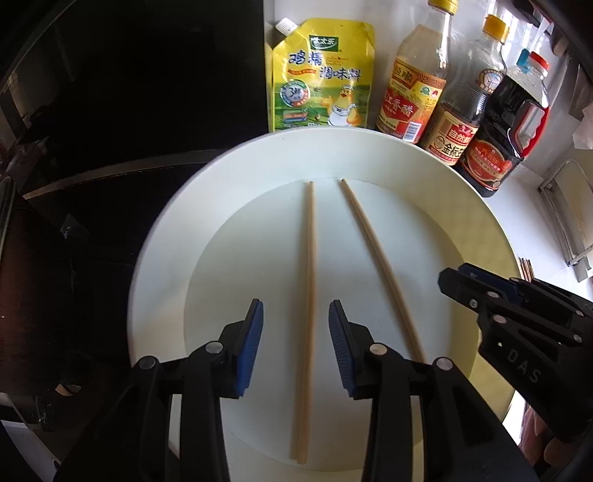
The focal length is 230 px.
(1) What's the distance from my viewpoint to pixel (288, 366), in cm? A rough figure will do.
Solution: 14 centimetres or so.
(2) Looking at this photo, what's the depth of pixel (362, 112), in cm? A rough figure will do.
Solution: 25 centimetres from the camera.
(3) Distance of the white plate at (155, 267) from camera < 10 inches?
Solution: Yes.
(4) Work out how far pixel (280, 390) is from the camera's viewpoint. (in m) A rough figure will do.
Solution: 0.13 metres.
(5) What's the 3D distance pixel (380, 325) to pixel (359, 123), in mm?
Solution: ~249 millimetres
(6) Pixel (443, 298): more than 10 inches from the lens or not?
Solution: No.
